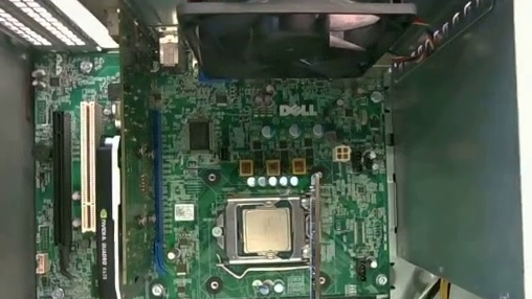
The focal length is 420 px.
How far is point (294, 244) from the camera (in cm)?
28.9
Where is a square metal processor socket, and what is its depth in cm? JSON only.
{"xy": [266, 226], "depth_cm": 28.7}
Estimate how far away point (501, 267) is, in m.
0.175
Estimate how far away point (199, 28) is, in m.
0.176
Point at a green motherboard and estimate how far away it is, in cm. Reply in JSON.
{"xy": [220, 159], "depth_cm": 28.9}
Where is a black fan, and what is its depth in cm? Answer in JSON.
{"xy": [315, 28], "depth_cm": 18.6}
